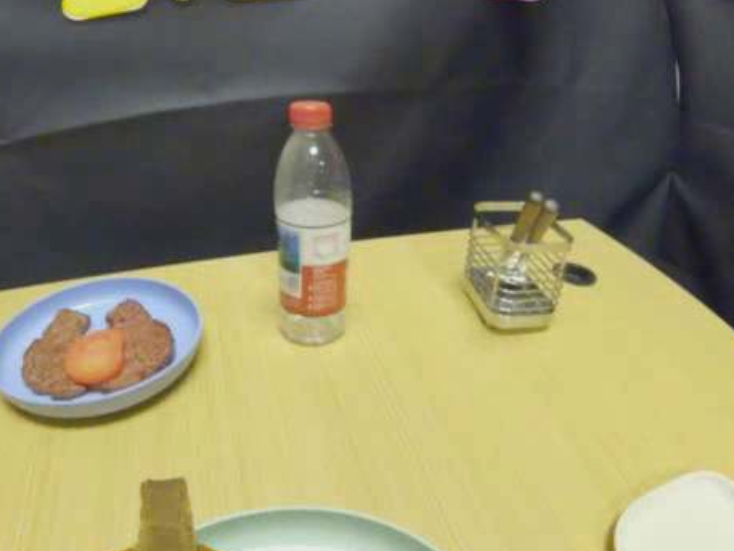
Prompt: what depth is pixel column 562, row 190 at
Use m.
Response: 0.897 m

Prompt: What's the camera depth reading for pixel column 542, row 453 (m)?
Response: 0.344 m

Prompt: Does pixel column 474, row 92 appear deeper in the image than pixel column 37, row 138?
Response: yes

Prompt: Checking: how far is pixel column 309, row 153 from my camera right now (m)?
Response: 0.386 m

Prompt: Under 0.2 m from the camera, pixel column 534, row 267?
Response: no

